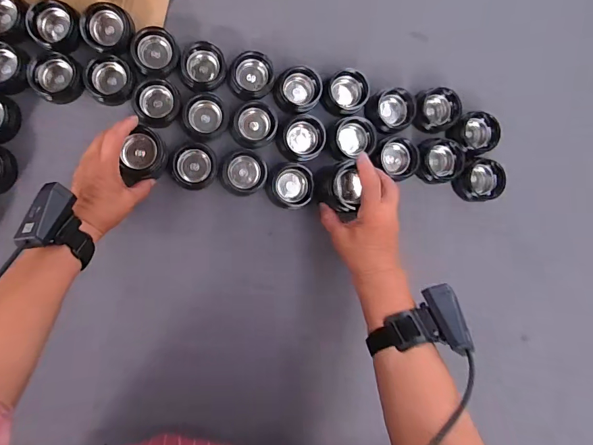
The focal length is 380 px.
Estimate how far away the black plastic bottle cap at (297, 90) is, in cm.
55.7
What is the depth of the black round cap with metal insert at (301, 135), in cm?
54.5
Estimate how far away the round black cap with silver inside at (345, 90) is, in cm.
56.6
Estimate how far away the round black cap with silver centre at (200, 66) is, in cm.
53.6
